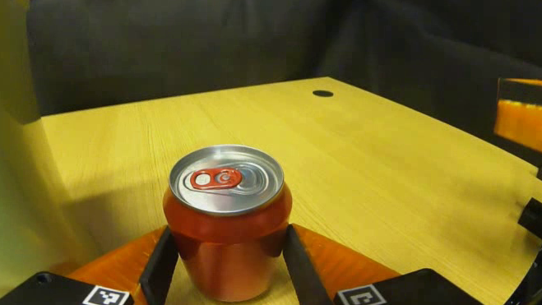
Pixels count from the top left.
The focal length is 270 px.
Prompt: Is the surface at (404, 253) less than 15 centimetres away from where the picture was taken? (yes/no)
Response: No

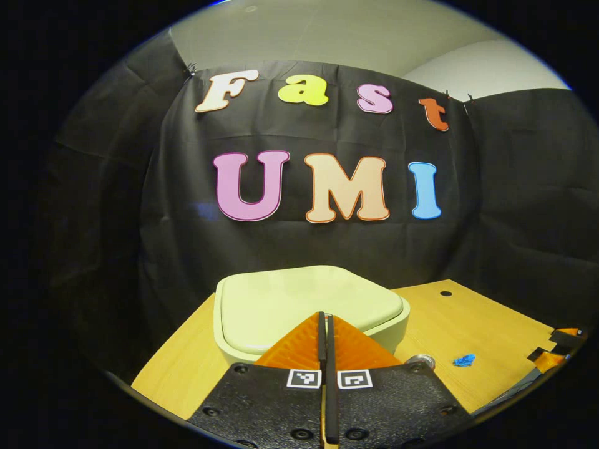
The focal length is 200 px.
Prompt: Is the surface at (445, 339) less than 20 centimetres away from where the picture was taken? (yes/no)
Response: No

